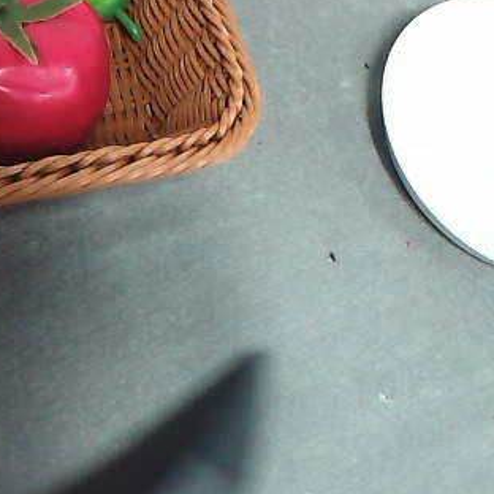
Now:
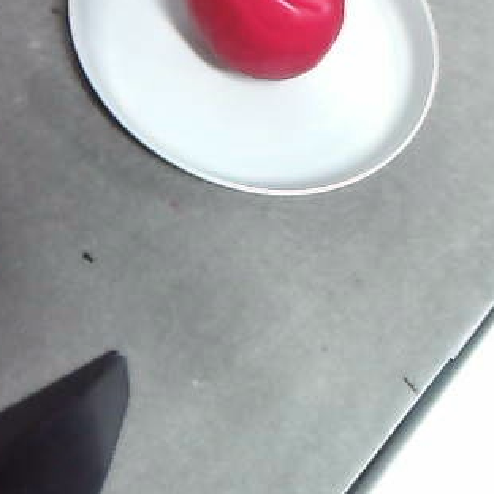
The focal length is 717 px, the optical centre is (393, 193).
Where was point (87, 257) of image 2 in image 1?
[332, 256]
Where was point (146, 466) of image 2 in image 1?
[323, 450]
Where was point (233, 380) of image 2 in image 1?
[412, 409]
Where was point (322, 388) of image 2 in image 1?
[484, 452]
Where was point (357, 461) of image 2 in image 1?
out of view
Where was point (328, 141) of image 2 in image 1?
out of view
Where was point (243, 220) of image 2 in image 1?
[457, 277]
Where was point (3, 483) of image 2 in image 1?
on the gripper
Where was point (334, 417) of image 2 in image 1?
[488, 483]
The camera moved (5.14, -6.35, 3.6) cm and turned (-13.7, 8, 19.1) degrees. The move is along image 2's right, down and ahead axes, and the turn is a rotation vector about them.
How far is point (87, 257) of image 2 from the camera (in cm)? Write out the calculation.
Same point in image 1: (332, 256)
Lens distortion: small
Without the rotation = (332, 256) rotated by (13.7, -8, -19.1) degrees = (226, 120)
Disparity in x = 226 − 87 = 139 px
Pixels from centre = 226 − 393 = -167 px
Depth = (focal length × move right − pixels from centre × move ahead) ÷ disparity = (717 × 5.14 − (-167) × 3.6) ÷ 139 = (3685.38 − (-601.2)) ÷ 139 = 4286.58 ÷ 139 = 30.8 cm
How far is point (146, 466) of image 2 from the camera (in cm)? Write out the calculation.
Same point in image 1: (323, 450)
Lens distortion: small
Without the rotation = (323, 450) rotated by (13.7, -8, -19.1) degrees = (286, 298)
Disparity in y = 298 − 466 = -168 px
Pixels from centre = 298 − 193 = 105 px
Depth = (focal length × move down − pixels from centre × move ahead) ÷ disparity = (717 × (-6.35) − 105 × 3.6) ÷ (-168) = (-4552.95 − 378) ÷ (-168) = -4930.95 ÷ (-168) = 29.4 cm
